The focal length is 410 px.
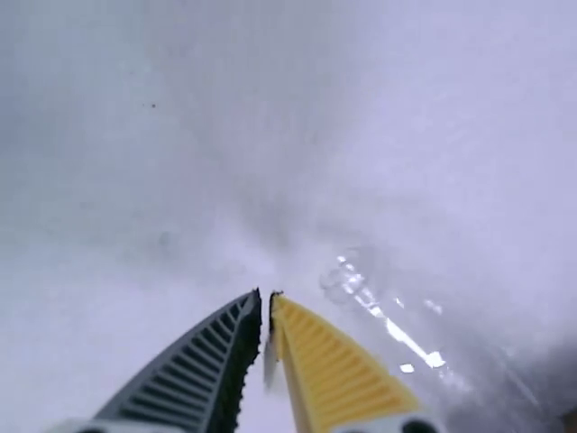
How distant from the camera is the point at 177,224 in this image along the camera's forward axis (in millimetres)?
144

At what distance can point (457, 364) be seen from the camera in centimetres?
18.1

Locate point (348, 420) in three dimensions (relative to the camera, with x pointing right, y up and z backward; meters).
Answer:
(0.012, -0.040, -0.081)

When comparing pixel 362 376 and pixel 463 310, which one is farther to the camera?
pixel 463 310

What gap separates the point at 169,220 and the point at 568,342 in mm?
176

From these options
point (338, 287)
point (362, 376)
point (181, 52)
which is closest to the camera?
point (362, 376)

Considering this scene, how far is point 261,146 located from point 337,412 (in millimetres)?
88

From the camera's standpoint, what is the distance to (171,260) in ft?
0.483

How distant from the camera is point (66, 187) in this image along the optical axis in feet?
0.442

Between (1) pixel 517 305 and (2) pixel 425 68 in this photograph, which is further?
(1) pixel 517 305

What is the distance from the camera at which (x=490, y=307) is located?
171 millimetres

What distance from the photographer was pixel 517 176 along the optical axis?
154 millimetres

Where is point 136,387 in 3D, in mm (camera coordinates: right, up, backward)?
(-31, -34, -83)

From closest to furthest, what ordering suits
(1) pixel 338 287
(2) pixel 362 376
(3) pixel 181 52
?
(2) pixel 362 376
(3) pixel 181 52
(1) pixel 338 287

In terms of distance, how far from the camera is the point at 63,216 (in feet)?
0.451

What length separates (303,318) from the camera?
11.3cm

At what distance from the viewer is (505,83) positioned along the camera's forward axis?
0.466 feet

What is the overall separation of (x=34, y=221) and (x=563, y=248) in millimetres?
198

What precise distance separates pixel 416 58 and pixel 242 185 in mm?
73

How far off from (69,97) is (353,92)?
91 mm

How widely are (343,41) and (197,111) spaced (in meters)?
0.053

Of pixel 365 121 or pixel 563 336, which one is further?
pixel 563 336

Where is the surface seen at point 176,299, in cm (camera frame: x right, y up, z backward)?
(-4.2, -3.1, -15.1)
